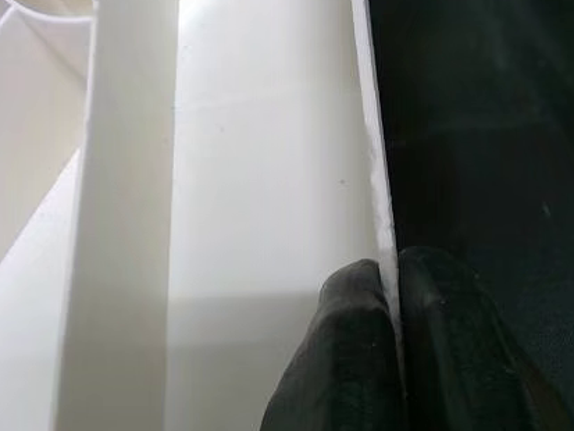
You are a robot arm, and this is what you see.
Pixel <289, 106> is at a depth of 6.6 inches.
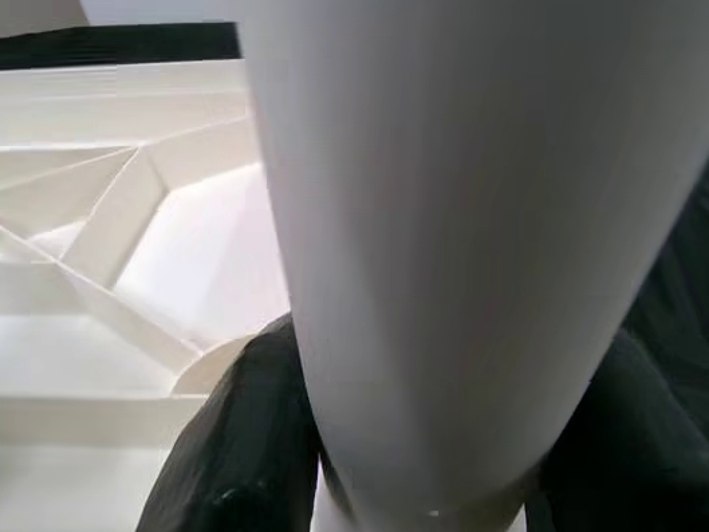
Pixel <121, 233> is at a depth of 11.1 inches.
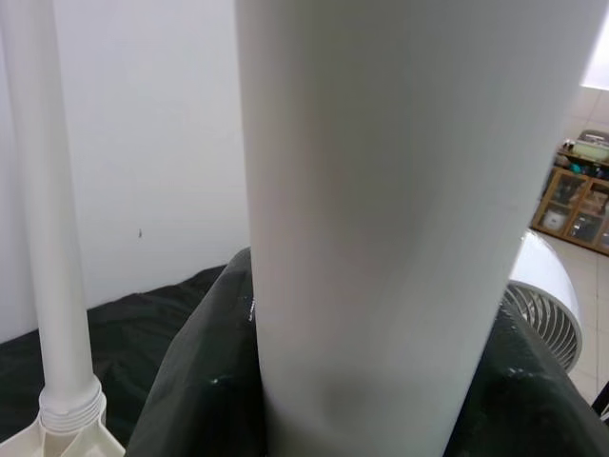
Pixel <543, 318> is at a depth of 19.4 inches.
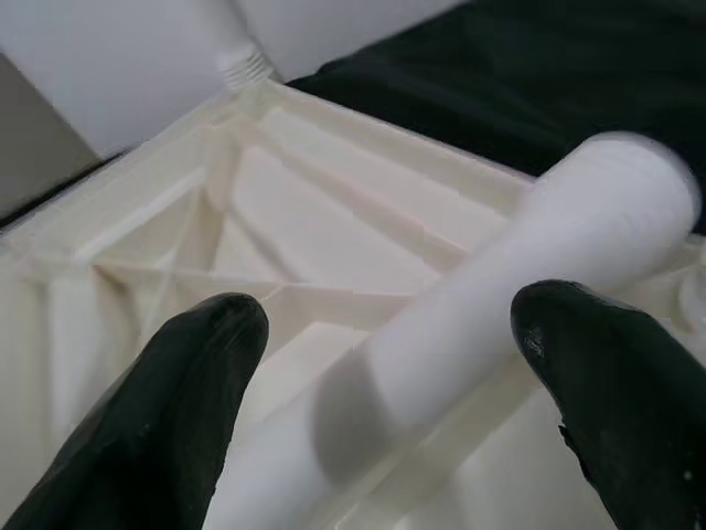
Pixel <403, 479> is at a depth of 5.6 inches.
